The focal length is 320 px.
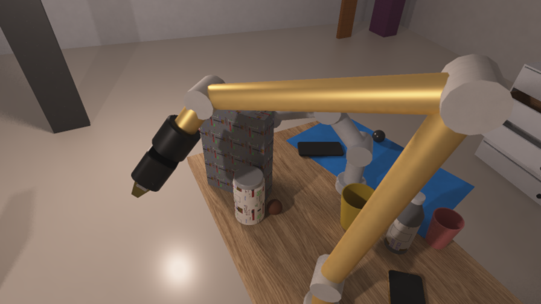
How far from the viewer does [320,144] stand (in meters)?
1.099

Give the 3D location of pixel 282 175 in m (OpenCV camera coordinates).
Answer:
(0.036, 0.074, 0.987)

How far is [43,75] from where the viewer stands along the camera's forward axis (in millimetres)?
1899

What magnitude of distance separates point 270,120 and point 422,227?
19.48 inches

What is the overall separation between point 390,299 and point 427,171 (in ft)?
1.478

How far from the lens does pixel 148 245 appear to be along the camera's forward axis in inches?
58.30

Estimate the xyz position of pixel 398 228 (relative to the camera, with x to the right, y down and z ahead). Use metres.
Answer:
(0.295, 0.177, 0.734)

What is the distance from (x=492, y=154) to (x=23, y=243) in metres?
2.553

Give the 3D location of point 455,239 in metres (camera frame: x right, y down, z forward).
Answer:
(0.896, 0.422, 1.544)

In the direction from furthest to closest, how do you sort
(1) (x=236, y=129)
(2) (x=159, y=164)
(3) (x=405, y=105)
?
1. (1) (x=236, y=129)
2. (2) (x=159, y=164)
3. (3) (x=405, y=105)

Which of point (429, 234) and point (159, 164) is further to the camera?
point (429, 234)

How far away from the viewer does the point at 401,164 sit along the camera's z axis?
0.371m

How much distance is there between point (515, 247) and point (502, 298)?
105.3 centimetres

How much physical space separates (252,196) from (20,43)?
1812 mm

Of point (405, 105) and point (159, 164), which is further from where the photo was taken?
point (159, 164)

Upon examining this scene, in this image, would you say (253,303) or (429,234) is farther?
(429,234)

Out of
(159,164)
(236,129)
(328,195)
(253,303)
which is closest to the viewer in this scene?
(159,164)

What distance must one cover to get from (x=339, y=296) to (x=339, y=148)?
0.603 metres

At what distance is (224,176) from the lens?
0.895 meters

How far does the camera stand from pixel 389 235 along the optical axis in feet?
2.539

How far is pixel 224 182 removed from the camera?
0.910 meters

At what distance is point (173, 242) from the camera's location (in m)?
1.496

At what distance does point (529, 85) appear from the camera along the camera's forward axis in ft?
5.421
